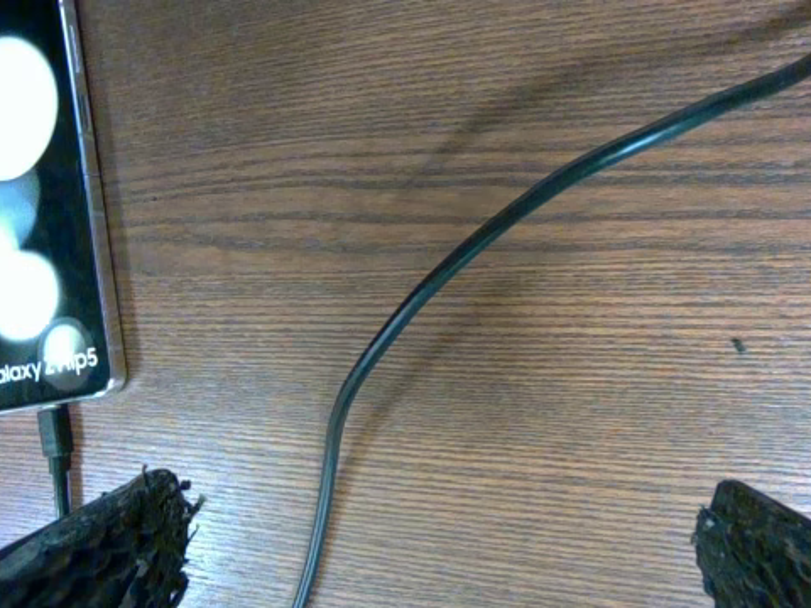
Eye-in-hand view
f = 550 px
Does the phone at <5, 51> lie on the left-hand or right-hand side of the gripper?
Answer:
left
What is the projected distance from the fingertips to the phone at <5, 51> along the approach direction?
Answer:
16.5 centimeters
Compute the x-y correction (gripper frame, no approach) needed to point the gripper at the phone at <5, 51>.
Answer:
17.8 centimeters to the left / 7.2 centimeters up
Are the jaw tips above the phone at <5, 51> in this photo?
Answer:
no
